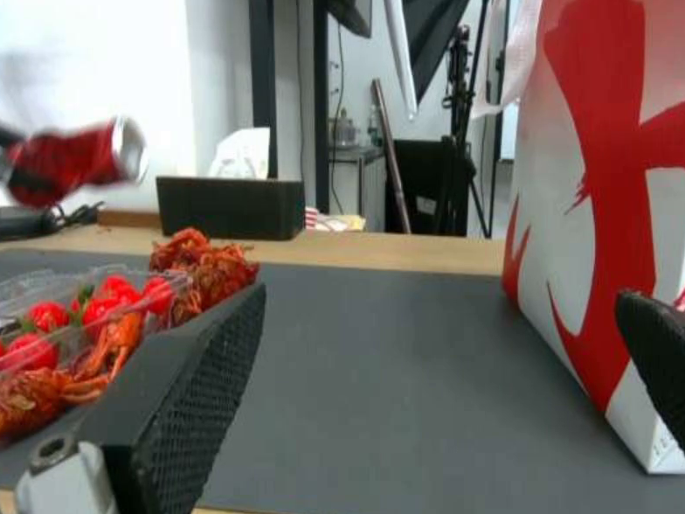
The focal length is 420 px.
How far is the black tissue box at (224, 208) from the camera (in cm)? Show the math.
True span ≈ 24.4 cm
Edge pixels: (159, 206), (304, 211)
Span in the image = √((304 - 159)² + (211 - 206)²) = 145 px
Distance = focal length × true span / span in the image = 420 × 24.4 / 145 = 70.7 cm
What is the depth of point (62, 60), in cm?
79.9
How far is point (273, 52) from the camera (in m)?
0.918
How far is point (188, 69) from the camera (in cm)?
78.0
